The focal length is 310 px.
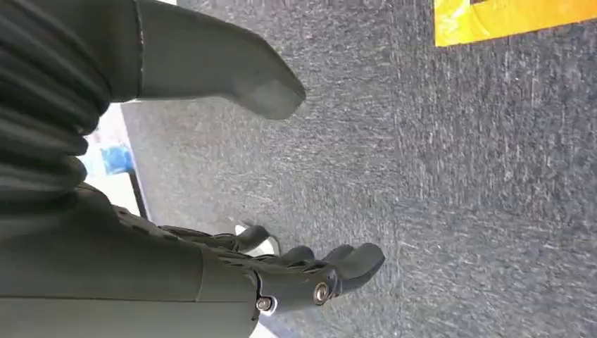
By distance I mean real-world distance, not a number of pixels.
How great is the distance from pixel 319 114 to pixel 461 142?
14.80 inches

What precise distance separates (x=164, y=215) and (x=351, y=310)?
5.750ft

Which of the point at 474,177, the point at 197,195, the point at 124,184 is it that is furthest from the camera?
the point at 124,184

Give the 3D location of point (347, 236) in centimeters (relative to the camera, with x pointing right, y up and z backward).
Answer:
(14.0, -18.9, -88.2)

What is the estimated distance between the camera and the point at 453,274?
66.6 cm

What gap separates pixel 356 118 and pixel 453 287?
44.6 centimetres

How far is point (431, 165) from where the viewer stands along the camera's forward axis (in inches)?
25.34

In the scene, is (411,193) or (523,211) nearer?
(523,211)

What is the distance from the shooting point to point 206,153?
4.784 feet

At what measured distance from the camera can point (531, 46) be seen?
1.561 ft

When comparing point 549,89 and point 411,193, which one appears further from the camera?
point 411,193

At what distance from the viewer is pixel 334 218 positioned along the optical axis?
2.959 ft

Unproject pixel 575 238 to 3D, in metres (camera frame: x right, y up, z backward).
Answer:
(0.454, -0.110, -0.495)

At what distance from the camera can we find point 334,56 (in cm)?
75.7

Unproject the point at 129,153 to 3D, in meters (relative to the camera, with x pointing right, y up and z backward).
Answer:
(-1.558, 0.166, -2.791)

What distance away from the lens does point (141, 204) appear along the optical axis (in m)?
2.734

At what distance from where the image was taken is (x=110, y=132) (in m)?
2.770

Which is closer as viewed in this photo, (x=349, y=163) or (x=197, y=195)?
(x=349, y=163)

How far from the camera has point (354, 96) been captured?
29.28 inches

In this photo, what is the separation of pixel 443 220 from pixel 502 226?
111mm

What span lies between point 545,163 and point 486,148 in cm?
9.1

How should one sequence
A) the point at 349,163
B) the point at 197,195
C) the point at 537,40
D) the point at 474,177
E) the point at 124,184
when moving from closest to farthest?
1. the point at 537,40
2. the point at 474,177
3. the point at 349,163
4. the point at 197,195
5. the point at 124,184

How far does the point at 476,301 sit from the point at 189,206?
1575 mm
